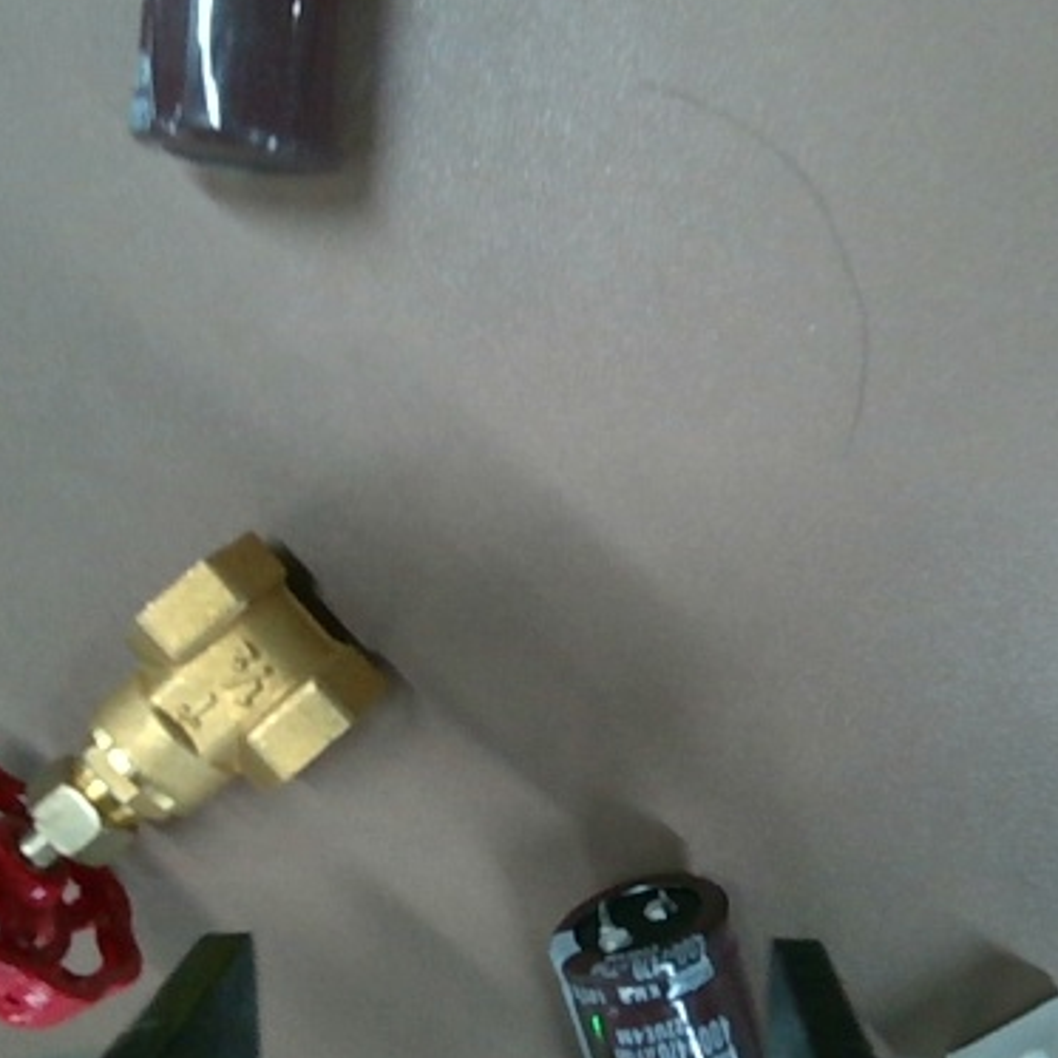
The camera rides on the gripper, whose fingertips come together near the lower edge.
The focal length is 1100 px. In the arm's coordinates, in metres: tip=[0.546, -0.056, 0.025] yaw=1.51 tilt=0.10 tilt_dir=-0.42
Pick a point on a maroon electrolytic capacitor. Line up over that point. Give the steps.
Maroon electrolytic capacitor: at (239, 78)
Spot straight below the gripper: (527, 919)
Offset right in the picture ≈ -0.033 m
Offset up in the picture ≈ 0.134 m
Picture right, in the arm's axes = (cos(yaw), sin(yaw)) = (cos(1.51), sin(1.51)) = (0.061, 0.998)
Picture up, in the arm's axes = (-sin(yaw), cos(yaw)) = (-0.998, 0.061)
Move = offset right · picture right + offset up · picture up = -0.033 · (0.061, 0.998) + 0.134 · (-0.998, 0.061) = (-0.136, -0.025) m
New position = tip + move = (0.546, -0.056) + (-0.136, -0.025) = (0.410, -0.081) m
Length of the move = √((-0.136)² + (-0.025)²) = 0.138 m
Lined up to begin with (within 0.02 m)? 0.138 ≥ 0.02, so no
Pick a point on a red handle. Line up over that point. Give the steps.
Red handle: at (7, 923)
Spot straight below the gripper: (527, 919)
Offset right in the picture ≈ -0.074 m
Offset up in the picture ≈ 0.017 m
Picture right, in the arm's axes = (cos(yaw), sin(yaw)) = (cos(1.51), sin(1.51)) = (0.061, 0.998)
Picture up, in the arm's axes = (-sin(yaw), cos(yaw)) = (-0.998, 0.061)
Move = offset right · picture right + offset up · picture up = -0.074 · (0.061, 0.998) + 0.017 · (-0.998, 0.061) = (-0.021, -0.073) m
New position = tip + move = (0.546, -0.056) + (-0.021, -0.073) = (0.525, -0.129) m
Length of the move = √((-0.021)² + (-0.073)²) = 0.076 m
Lined up to begin with (within 0.02 m)? 0.076 ≥ 0.02, so no
